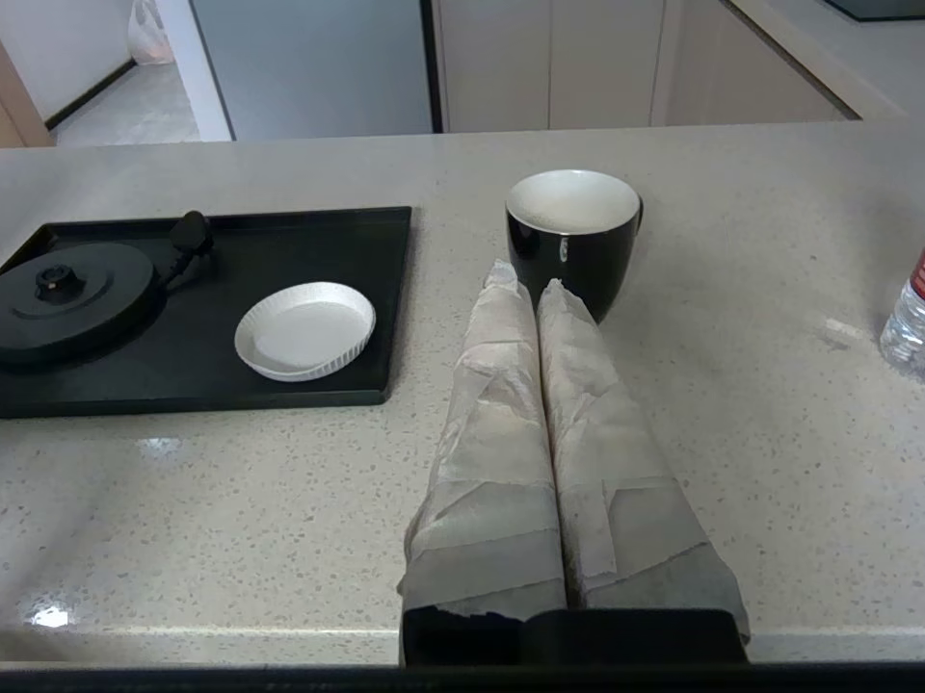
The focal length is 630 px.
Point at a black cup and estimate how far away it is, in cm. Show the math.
Location: (573, 237)
Edge pixels: (506, 215), (629, 256)
Span in pixels = √((629 − 506)² + (256 − 215)²) = 130 px
Physical span ≈ 8.4 cm
Depth = focal length × physical span / span in pixels = 630 × 8.4 / 130 = 40.7 cm
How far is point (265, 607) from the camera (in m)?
0.314
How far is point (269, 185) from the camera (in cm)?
65.6
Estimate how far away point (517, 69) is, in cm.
182.8
